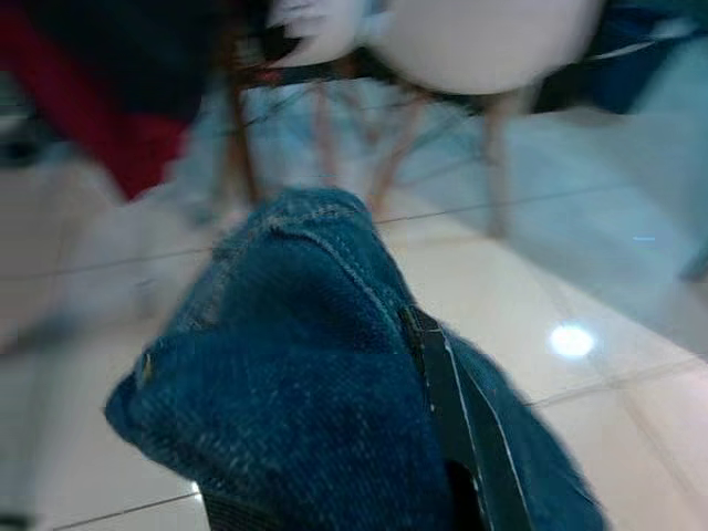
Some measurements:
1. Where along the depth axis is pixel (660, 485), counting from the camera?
818 mm
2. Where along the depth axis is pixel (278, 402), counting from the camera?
66 mm
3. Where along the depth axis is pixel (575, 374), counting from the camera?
936 mm
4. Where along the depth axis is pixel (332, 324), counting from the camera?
92 mm
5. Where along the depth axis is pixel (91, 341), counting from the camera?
923 mm
